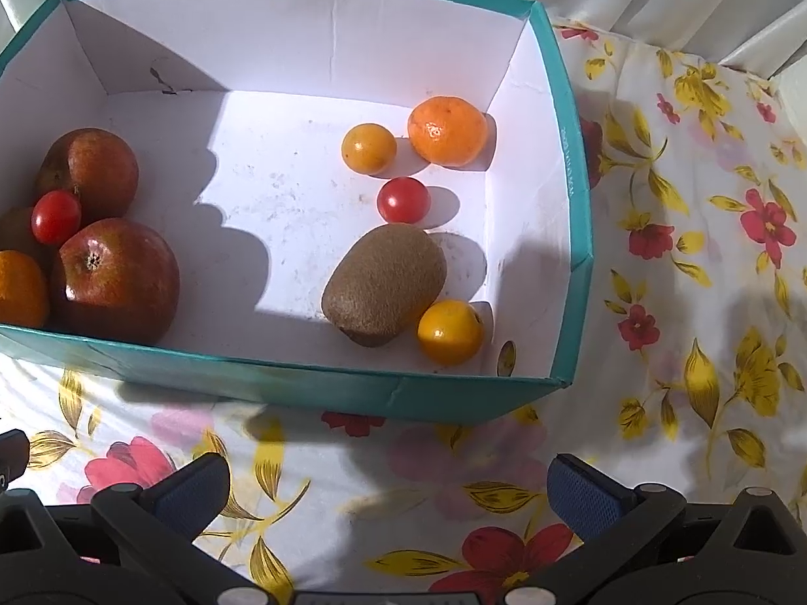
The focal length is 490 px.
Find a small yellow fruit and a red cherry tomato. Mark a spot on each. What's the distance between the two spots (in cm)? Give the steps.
Small yellow fruit: pixel (448, 331), depth ≈ 23.6 cm
Red cherry tomato: pixel (55, 218), depth ≈ 19.5 cm
Gap across the image ≈ 20.1 cm
Depth gap = 23.6 − 19.5 = 4.1 cm
Distance = √(gap across the image² + depth gap²) = √(20.1² + 4.1²) = 20.5 cm
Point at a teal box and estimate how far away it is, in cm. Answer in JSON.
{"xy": [263, 371], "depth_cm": 15.5}
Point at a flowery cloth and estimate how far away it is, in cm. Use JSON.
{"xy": [739, 265], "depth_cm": 29.8}
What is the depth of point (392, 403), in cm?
20.0
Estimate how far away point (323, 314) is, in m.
0.259
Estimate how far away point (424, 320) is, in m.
0.244
